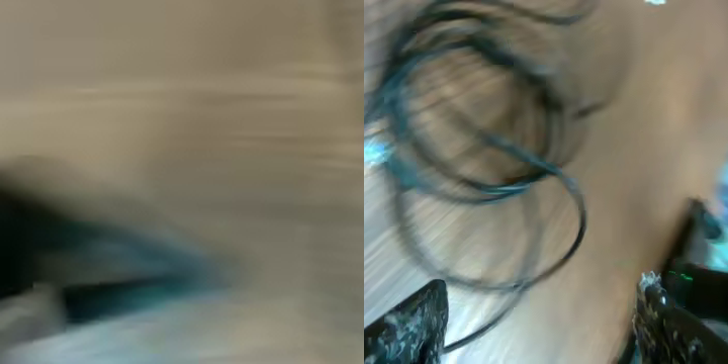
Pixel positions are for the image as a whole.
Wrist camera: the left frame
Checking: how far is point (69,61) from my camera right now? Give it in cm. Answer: Approximately 47.6 cm.
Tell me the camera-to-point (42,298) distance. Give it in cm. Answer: Approximately 24.4 cm.
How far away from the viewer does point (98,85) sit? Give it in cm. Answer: Approximately 45.7 cm.
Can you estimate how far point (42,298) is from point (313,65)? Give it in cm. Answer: Approximately 17.6 cm.
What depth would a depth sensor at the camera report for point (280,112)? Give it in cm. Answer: Approximately 35.1 cm.
